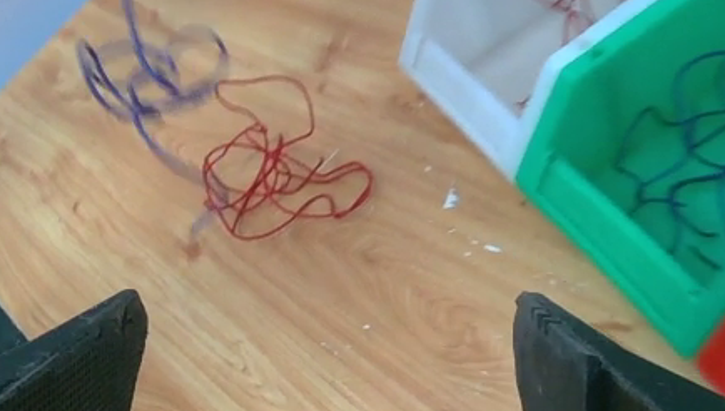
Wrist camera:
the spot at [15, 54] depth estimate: 72 cm
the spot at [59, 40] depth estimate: 69 cm
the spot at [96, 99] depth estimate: 61 cm
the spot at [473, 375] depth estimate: 35 cm
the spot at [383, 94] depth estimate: 47 cm
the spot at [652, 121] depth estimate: 36 cm
